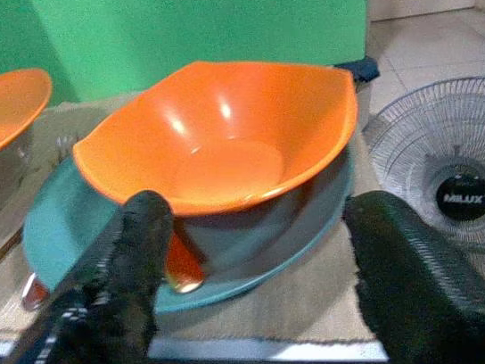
1. Camera distance of the orange bowl seen at 216,136, in cm? No need to be exact.
The camera is 31 cm from the orange bowl seen at 216,136.
2. Of the two, pixel 403,261 and pixel 264,55, which is closest to the camera?
That would be pixel 403,261.
3. Estimate how far from the lens pixel 77,118 is. (Unit: cm) No need to be exact.
Looks like 44 cm.
4. Need to know the nearer one: pixel 162,245 or pixel 104,14.
Pixel 162,245, by the look of it.
